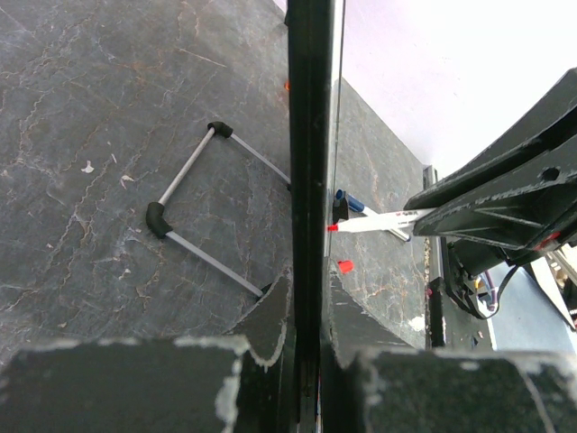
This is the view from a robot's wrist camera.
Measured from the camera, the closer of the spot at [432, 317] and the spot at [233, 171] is the spot at [233, 171].
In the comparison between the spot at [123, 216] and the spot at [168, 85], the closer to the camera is the spot at [123, 216].
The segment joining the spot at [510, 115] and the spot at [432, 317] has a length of 500 mm.
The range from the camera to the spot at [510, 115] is 746 mm.
